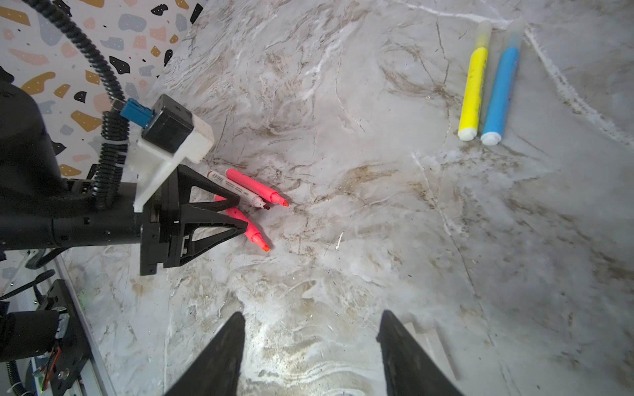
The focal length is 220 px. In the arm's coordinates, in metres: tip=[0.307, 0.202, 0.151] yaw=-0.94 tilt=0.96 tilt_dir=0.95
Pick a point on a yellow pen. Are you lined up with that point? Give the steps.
Yellow pen: at (474, 89)
Spot straight below the gripper: (368, 312)
Error right in the image ≈ 0.129 m
Error up in the image ≈ 0.189 m
Image right, in the arm's axes = (cos(yaw), sin(yaw)) = (cos(-0.94), sin(-0.94)) = (0.590, -0.808)
Image up, in the arm's axes = (-sin(yaw), cos(yaw)) = (0.808, 0.590)
Move = error right * image right + error up * image up = 0.129 * (0.590, -0.808) + 0.189 * (0.808, 0.590) = (0.229, 0.007) m
Goal = tip + move = (0.307, 0.202) + (0.229, 0.007) = (0.536, 0.209) m
Length of the move = sqrt(0.229^2 + 0.007^2) = 0.229 m
Lined up (within 0.02 m)? 0.229 >= 0.02, so no
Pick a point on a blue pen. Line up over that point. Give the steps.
Blue pen: at (500, 92)
Spot straight below the gripper: (368, 312)
Error right in the image ≈ 0.148 m
Error up in the image ≈ 0.178 m
Image right, in the arm's axes = (cos(yaw), sin(yaw)) = (cos(-0.94), sin(-0.94)) = (0.590, -0.808)
Image up, in the arm's axes = (-sin(yaw), cos(yaw)) = (0.808, 0.590)
Move = error right * image right + error up * image up = 0.148 * (0.590, -0.808) + 0.178 * (0.808, 0.590) = (0.231, -0.015) m
Goal = tip + move = (0.307, 0.202) + (0.231, -0.015) = (0.538, 0.187) m
Length of the move = sqrt(0.231^2 + (-0.015)^2) = 0.231 m
Lined up already (within 0.02 m)? 0.231 >= 0.02, so no
